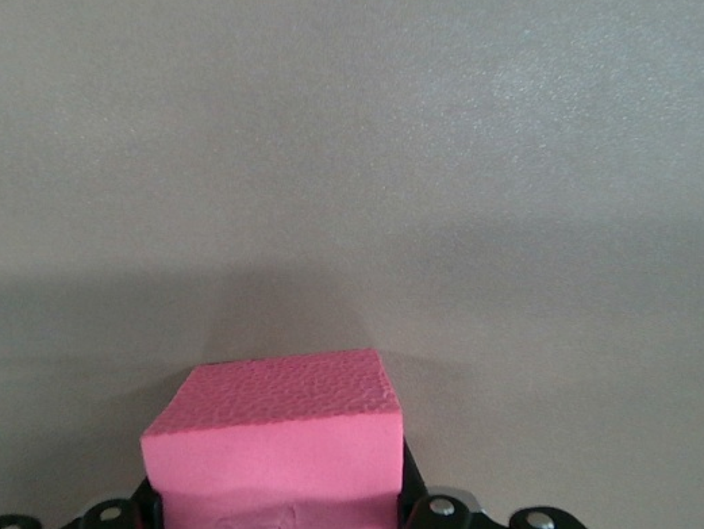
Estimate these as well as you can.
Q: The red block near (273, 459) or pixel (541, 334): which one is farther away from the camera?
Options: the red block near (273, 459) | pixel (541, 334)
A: pixel (541, 334)
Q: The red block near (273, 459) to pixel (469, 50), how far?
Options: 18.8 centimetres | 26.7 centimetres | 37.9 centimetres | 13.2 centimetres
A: 13.2 centimetres
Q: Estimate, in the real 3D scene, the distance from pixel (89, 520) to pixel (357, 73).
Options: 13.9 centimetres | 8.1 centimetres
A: 13.9 centimetres
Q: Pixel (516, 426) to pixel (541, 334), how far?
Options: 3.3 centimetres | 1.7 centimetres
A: 3.3 centimetres
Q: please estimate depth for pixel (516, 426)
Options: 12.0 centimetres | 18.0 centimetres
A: 18.0 centimetres
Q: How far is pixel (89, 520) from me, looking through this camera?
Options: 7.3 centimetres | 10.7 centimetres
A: 10.7 centimetres
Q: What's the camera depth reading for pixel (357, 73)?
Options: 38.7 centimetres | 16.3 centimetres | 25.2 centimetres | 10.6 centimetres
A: 16.3 centimetres
